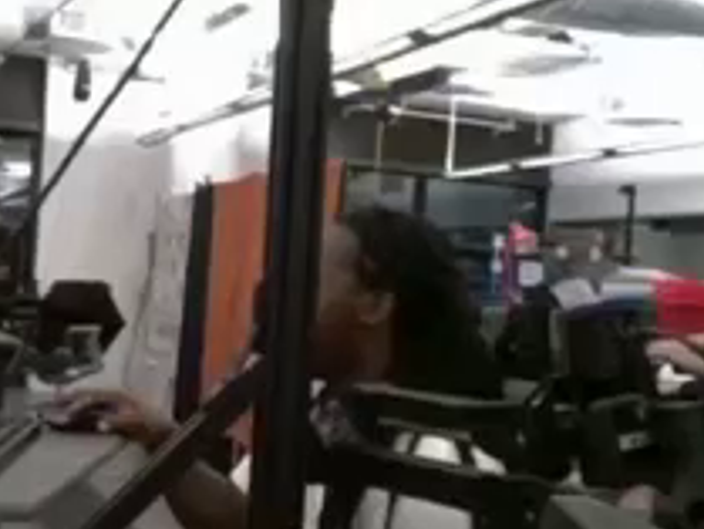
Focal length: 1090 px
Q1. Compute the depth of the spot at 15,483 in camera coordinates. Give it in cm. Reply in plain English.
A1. Seen from the camera, the spot at 15,483 lies at a depth of 106.3 cm.

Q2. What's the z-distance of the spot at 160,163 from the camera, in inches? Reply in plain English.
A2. The spot at 160,163 is at a depth of 203.5 in.

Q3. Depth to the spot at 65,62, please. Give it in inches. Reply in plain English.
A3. The camera sees the spot at 65,62 at a depth of 201.9 in.

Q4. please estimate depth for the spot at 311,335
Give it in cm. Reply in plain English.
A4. The spot at 311,335 has a depth from the camera of 81.4 cm.

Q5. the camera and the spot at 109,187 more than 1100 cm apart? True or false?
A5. False.

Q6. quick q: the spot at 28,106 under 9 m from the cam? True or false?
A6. True.

